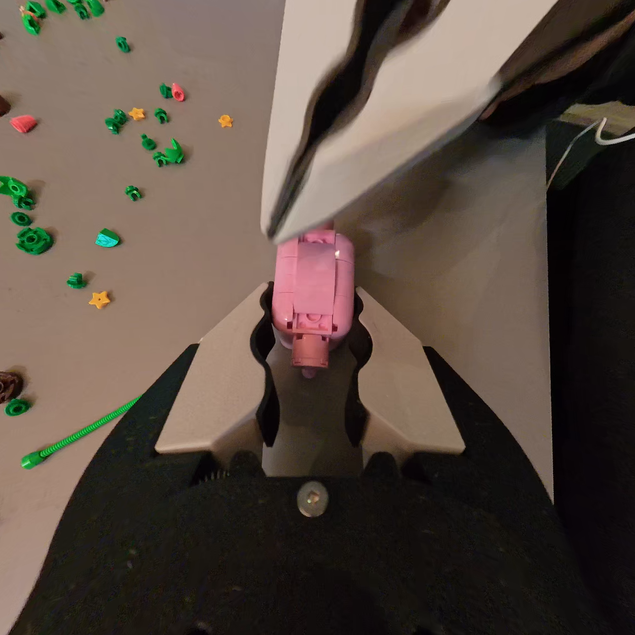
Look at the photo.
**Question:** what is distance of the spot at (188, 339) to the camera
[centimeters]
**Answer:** It's 14.9 cm away.

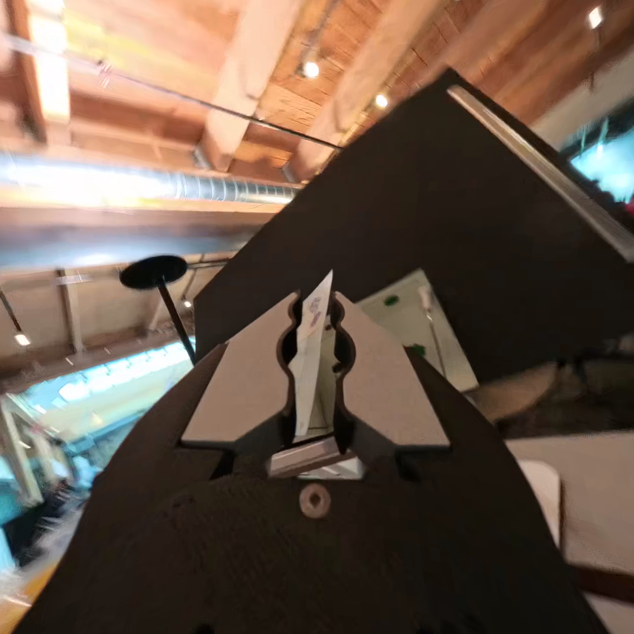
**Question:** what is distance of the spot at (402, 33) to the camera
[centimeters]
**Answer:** It's 248.7 cm away.

